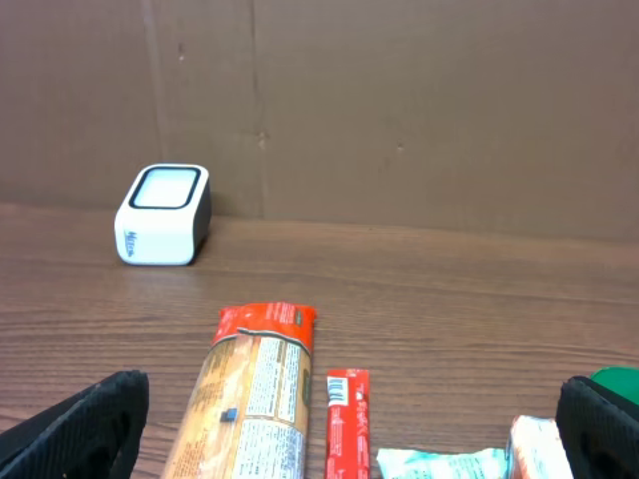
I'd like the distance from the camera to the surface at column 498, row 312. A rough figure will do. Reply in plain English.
I'd say 0.43 meters.
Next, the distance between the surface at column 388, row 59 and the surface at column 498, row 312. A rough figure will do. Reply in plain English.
About 0.33 meters apart.
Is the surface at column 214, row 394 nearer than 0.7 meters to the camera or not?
Yes
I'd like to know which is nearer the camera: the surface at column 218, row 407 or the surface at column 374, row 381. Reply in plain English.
Should be the surface at column 218, row 407.
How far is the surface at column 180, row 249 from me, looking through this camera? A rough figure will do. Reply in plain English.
Maybe 0.52 meters.
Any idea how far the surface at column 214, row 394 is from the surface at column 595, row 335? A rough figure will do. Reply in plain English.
That's roughly 0.35 meters.
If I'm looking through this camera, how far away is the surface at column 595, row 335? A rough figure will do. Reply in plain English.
0.39 meters or so.
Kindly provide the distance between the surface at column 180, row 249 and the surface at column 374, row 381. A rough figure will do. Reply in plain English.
My estimate is 0.29 meters.
